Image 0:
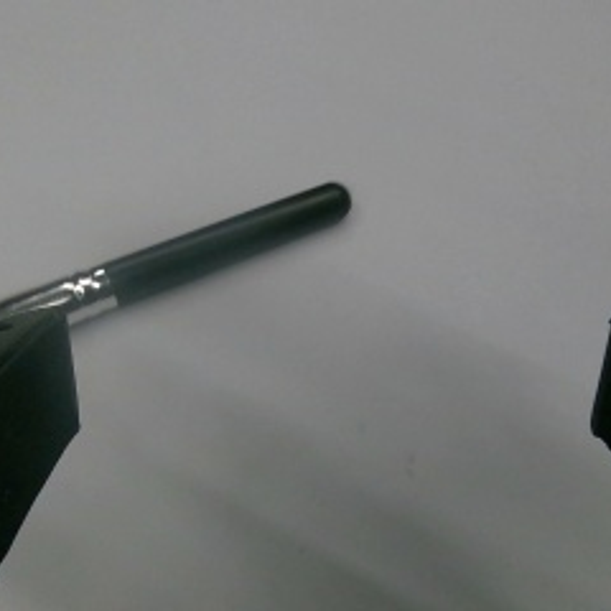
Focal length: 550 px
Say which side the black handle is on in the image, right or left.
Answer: Left.
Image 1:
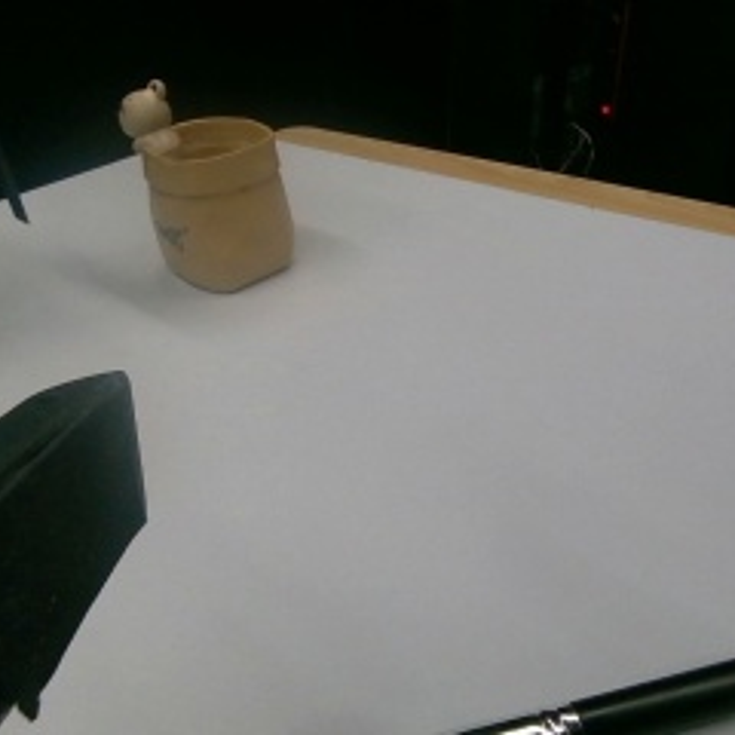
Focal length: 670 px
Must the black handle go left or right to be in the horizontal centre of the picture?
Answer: Left.
